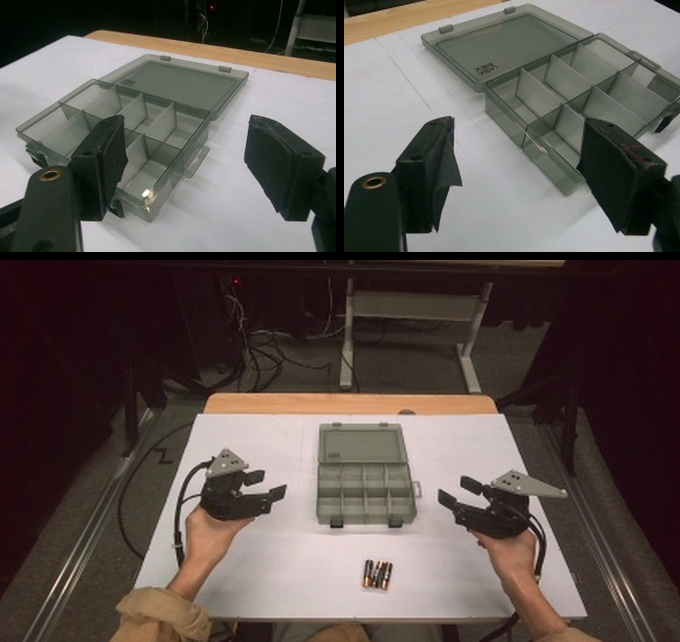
(1) Estimate, in the real 3D scene, the distance from pixel column 485, row 162 to pixel column 496, row 26.
Options: 38.0 cm | 24.1 cm
Solution: 24.1 cm
(2) Which lies at the greater depth: pixel column 496, row 26 or pixel column 463, row 168?
Options: pixel column 463, row 168 | pixel column 496, row 26
Solution: pixel column 496, row 26
(3) How far is pixel column 485, row 162 from me, looking through this camera?
Options: 24.3 cm | 68.4 cm | 114.9 cm | 40.7 cm
Solution: 24.3 cm
(4) How far does pixel column 664, row 116 lie from the point of view of this shot?
Options: 40.3 cm | 18.9 cm | 27.6 cm
Solution: 27.6 cm
(5) Estimate the camera's range to pixel column 393, row 95.
Options: 27.8 cm | 45.6 cm | 74.9 cm | 16.9 cm
Solution: 27.8 cm
(6) hey which is further back, pixel column 656, row 96 or pixel column 508, row 214
Options: pixel column 508, row 214 | pixel column 656, row 96
Solution: pixel column 656, row 96
(7) Between pixel column 393, row 95 and pixel column 508, row 214, how far is it?
Options: 35.7 cm | 18.1 cm
Solution: 18.1 cm
